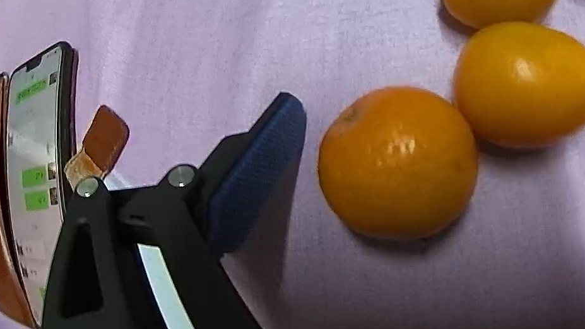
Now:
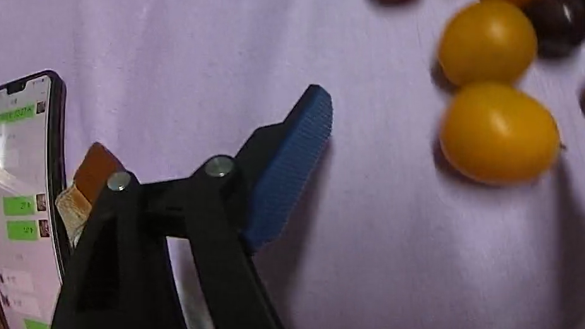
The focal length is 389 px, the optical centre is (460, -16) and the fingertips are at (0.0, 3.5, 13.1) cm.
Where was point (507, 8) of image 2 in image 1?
out of view
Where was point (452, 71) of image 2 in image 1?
[459, 8]
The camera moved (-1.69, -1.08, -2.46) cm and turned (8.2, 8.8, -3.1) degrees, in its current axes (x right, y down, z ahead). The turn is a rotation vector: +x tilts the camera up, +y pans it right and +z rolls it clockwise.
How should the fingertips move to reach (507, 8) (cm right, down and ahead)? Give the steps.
In image 1: out of view, so can't triangulate
Depth by eye ≈ 14.7 cm
Right of the camera = (x − centre x) × depth / focal length = (507 − 460) × 14.7 / 389 = 1.8 cm
Down from the camera = (y − centre y) × depth / focal length = (8 − (-16)) × 14.7 / 389 = 0.9 cm
From the fingertips = (right, down, depth) − fingertips = (1.8, 0.9, 14.7) − (0.0, 3.5, 13.1) = (1.8, -2.6, 1.6) cm
Is that point where the fingertips would close? no
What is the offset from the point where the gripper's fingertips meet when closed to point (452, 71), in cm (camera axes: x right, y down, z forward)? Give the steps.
In image 1: (459, 8)
Lens distortion: small
Without the rotation = (459, 8) rotated by (-8.2, -8.8, 3.1) degrees = (395, 64)
Disparity in x = 395 − 452 = -57 px
Pixels from centre = 395 − 460 = -65 px
Depth = (focal length × move right − pixels from centre × move ahead) / disparity = (389 × (-1.69) − (-65) × (-2.46)) / (-57) = (-657.41 − 159.9) / (-57) = -817.31 / (-57) = 14.3 cm
Right of the camera = (x − centre x) × depth / focal length = (452 − 460) × 14.3 / 389 = -0.3 cm
Down from the camera = (y − centre y) × depth / focal length = (71 − (-16)) × 14.3 / 389 = 3.2 cm
From the fingertips = (right, down, depth) − fingertips = (-0.3, 3.2, 14.3) − (0.0, 3.5, 13.1) = (-0.3, -0.3, 1.2) cm
Is that point where the fingertips would close? maybe
